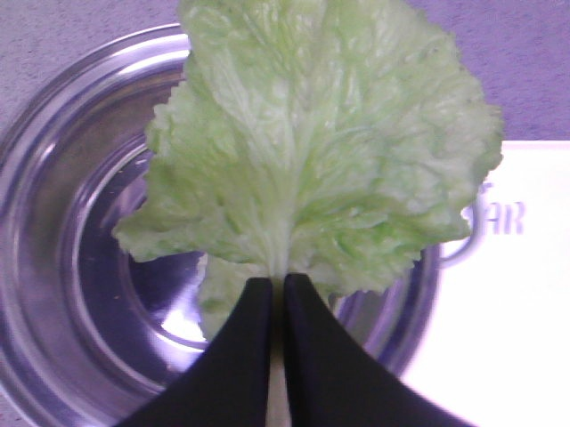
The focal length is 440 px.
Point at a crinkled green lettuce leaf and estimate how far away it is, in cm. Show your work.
Pixel: (312, 143)
Edges: (148, 169), (492, 169)
Span in the image = 492 - 148 = 344 px
Physical span ~ 10.9 cm
Distance = focal length * physical span / span in the image = 440 * 10.9 / 344 = 13.9 cm
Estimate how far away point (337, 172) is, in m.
0.13
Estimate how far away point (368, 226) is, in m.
0.14
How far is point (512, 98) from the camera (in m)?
0.42
